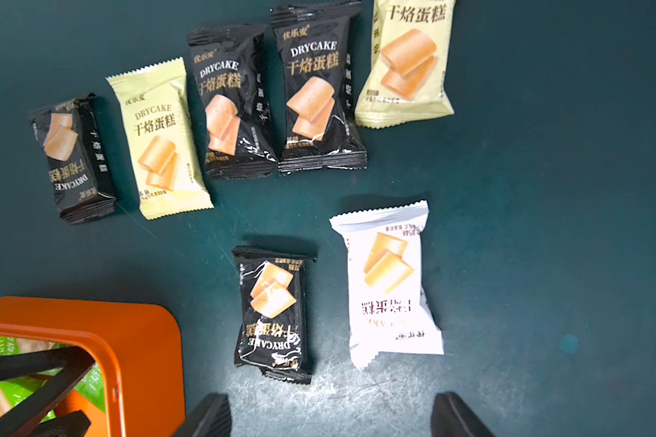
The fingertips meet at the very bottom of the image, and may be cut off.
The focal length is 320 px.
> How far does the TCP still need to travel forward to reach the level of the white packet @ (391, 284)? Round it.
The fingertips would draw level with the white packet @ (391, 284) after a forward move of 0.09 m.
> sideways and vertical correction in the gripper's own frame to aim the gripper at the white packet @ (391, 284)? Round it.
The alignment correction needed for the white packet @ (391, 284) in the gripper's frame is 0.04 m right and 0.02 m down.
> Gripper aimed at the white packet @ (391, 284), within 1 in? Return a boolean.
False
